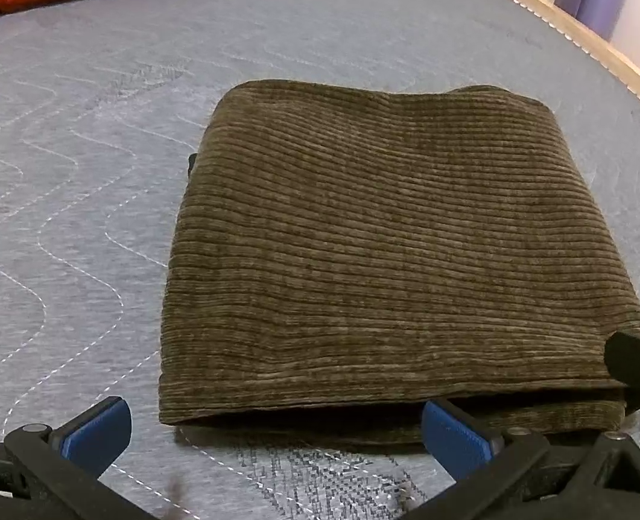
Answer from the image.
> What's the z-distance of point 282,222 from the camera in inches? A rough figure will do. Leave out the unit.
8
> At which pixel can you see the olive-green corduroy pants, and how far away, in inches?
382,258, 8in
> Who's farther from the camera here, point 275,168 or point 86,514?
point 275,168
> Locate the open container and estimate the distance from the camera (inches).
not in frame
